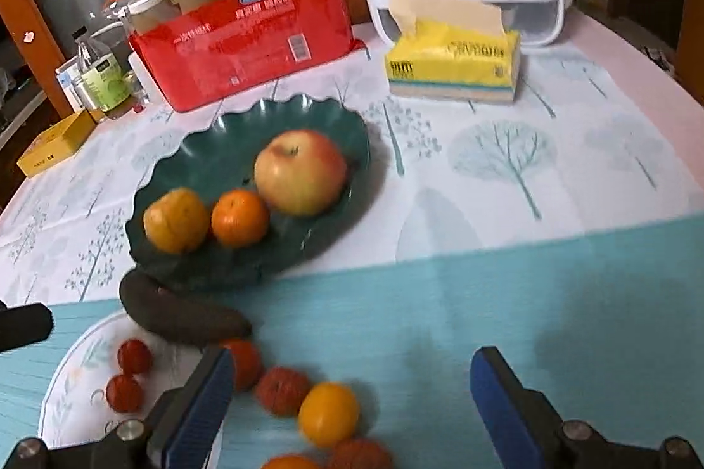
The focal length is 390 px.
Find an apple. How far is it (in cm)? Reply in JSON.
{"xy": [300, 173], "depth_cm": 26.1}
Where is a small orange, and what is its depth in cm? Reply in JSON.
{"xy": [240, 219], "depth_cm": 27.8}
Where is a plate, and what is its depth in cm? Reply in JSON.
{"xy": [215, 159], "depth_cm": 39.4}
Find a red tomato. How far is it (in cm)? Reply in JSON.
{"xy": [134, 353], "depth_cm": 24.0}
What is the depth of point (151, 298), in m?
0.256
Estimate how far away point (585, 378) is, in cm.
18.1
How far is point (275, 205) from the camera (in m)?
0.277
